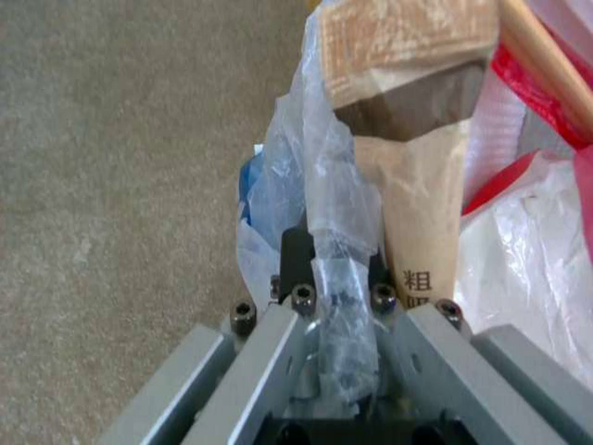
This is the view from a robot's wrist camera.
What distance separates pixel (42,272) from the camera?
A) 162 millimeters
B) 776 millimeters
C) 354 millimeters
D) 74 millimeters
Answer:
C)
What distance separates pixel (193,274) from the camera?
A) 866 millimeters
B) 1875 millimeters
C) 400 millimeters
D) 4057 millimeters
Answer:
C)
What distance separates pixel (80,275) from the camera?
A) 364 millimeters
B) 1149 millimeters
C) 647 millimeters
Answer:
A)
What distance separates pixel (205,112) from the camera?
A) 477 millimeters
B) 245 millimeters
Answer:
A)
